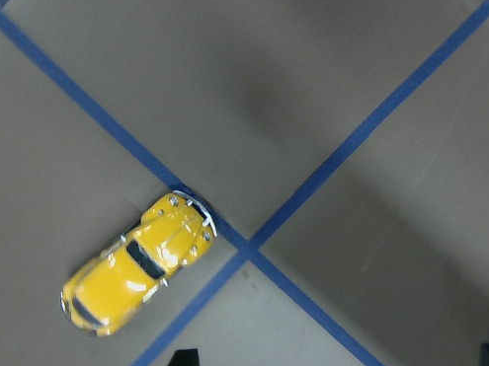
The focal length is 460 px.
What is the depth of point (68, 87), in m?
0.29
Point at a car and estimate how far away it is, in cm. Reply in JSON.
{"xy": [103, 296], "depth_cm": 29.4}
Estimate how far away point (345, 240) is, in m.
0.30
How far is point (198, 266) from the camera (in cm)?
30.5
